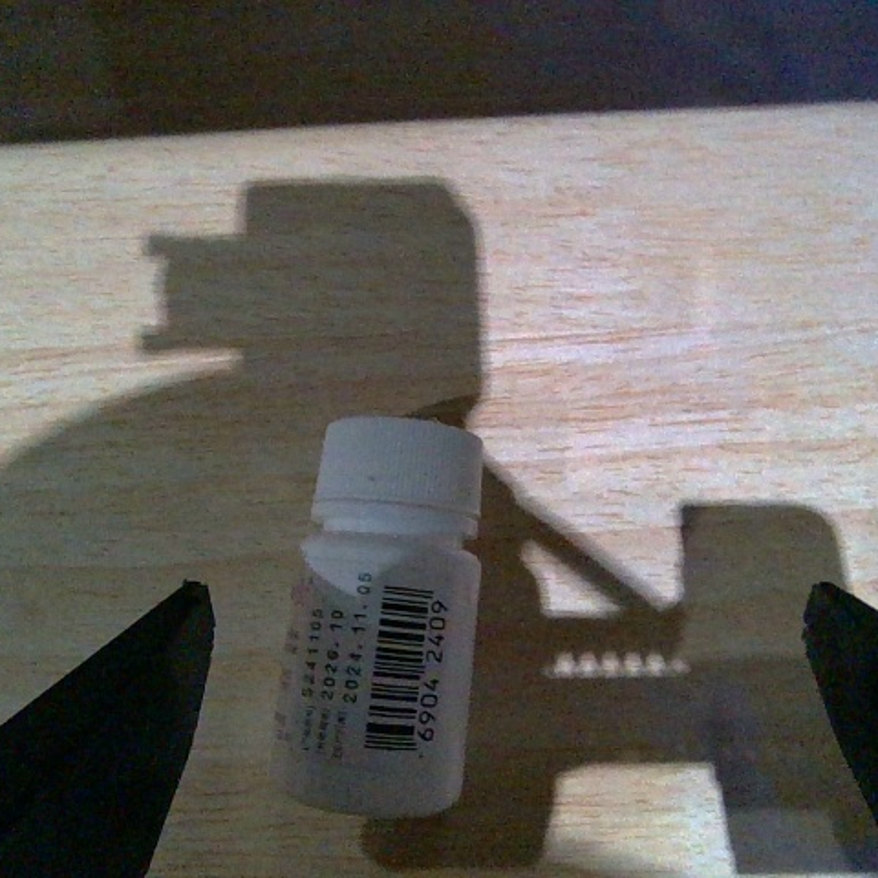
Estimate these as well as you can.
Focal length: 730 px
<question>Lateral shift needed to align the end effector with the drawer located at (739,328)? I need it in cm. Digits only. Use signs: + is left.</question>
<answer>-4.7</answer>
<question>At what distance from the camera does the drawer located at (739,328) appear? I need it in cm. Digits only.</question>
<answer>13.6</answer>
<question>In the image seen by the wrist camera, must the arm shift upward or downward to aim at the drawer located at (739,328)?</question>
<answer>up</answer>
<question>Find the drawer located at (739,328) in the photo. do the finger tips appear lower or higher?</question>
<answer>lower</answer>
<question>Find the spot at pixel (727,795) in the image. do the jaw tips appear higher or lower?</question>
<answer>higher</answer>
